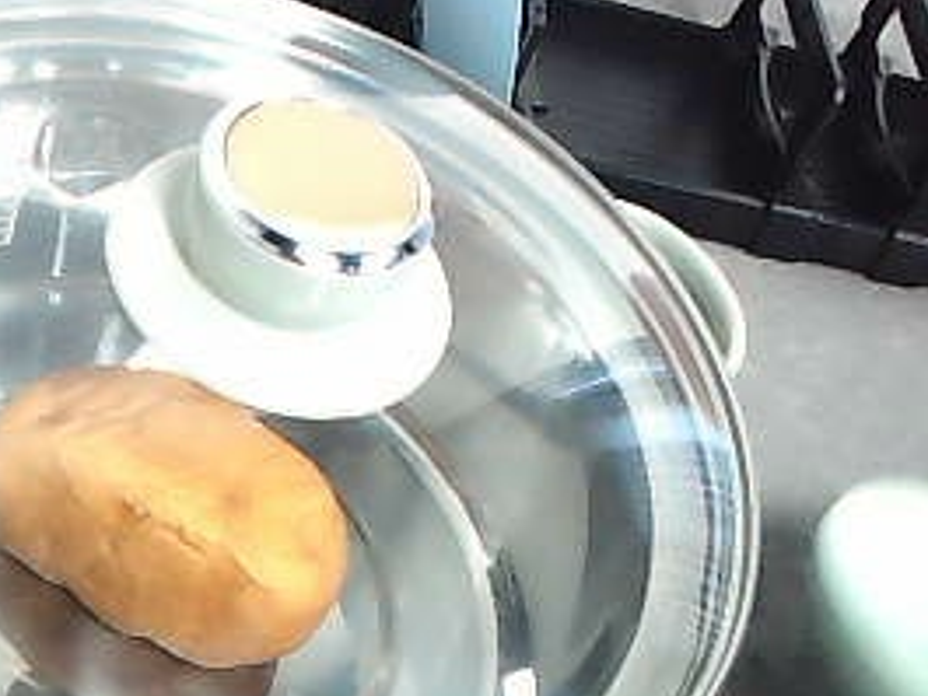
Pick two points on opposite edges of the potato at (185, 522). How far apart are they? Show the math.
True size ≈ 9.0 cm
Edge pixels: (12, 398), (319, 618)
Size in pixels = √((319 - 12)² + (618 - 398)²) = 378 px
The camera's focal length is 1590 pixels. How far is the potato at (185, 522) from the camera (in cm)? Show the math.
Distance from the camera = focal length · true size / size in pixels = 1590 · 9.0 / 378 = 37.9 cm
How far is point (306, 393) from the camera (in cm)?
30.1
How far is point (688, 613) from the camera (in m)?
0.355
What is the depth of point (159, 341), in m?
0.299
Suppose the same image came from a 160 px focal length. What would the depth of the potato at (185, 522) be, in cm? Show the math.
Distance from the camera = focal length · true size / size in pixels = 160 · 9.0 / 378 = 3.8 cm
